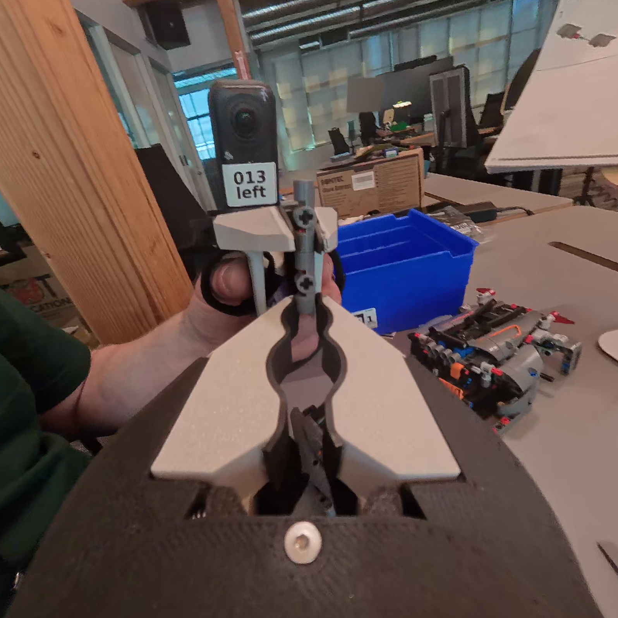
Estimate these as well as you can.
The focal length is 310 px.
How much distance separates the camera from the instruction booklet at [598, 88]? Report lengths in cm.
28.5 centimeters
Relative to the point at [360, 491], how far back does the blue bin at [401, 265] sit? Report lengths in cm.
28.5 centimeters
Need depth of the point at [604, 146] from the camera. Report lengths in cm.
26.8 centimeters
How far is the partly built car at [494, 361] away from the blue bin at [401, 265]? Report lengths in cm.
14.1 centimeters
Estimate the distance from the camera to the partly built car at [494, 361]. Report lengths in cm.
26.4 centimeters
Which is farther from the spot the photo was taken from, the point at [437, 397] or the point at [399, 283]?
The point at [399, 283]
